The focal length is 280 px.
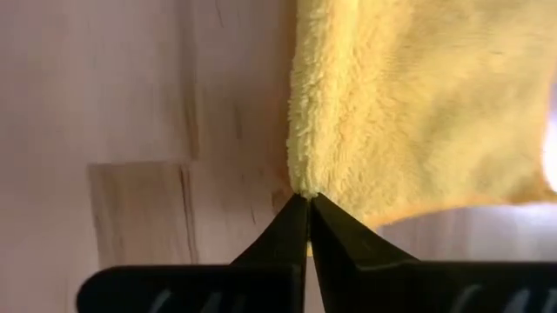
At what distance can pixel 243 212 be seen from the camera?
0.12 m

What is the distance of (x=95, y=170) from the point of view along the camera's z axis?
0.363ft

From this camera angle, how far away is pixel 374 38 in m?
0.12

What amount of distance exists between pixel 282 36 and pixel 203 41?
0.03 m

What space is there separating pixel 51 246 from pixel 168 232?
0.04 meters

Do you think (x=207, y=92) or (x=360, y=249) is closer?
(x=360, y=249)

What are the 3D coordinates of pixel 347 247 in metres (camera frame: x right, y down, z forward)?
(0.015, 0.021, 0.065)

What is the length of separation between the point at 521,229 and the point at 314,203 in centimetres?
14.6

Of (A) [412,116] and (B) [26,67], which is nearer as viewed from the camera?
(B) [26,67]

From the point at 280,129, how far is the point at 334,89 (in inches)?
1.11

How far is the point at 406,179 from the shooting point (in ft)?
0.45

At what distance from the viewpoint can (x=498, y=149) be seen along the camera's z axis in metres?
0.14

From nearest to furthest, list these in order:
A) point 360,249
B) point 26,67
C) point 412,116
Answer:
point 360,249 < point 26,67 < point 412,116

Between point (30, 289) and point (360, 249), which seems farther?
point (30, 289)

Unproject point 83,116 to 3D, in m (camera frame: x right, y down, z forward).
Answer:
(-0.076, -0.015, 0.107)

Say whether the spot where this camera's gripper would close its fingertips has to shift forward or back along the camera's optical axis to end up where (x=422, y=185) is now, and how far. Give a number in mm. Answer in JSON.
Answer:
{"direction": "forward", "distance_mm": 29}

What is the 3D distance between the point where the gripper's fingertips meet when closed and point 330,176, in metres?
0.02

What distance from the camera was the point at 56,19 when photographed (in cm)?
10.0

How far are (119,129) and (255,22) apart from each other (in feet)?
0.23

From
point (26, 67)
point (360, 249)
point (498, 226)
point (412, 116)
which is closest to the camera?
point (360, 249)

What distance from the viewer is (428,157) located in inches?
5.32

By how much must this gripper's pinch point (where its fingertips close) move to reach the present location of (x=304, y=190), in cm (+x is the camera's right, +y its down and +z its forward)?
(-0.2, -0.5, 0.5)

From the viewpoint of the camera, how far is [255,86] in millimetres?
118

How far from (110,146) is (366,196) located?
0.11 metres

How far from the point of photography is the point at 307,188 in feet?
0.37

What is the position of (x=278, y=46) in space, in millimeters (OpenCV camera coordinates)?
(-2, -46, 117)

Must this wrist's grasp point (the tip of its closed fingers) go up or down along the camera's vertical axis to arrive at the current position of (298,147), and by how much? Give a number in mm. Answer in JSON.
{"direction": "up", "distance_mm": 23}
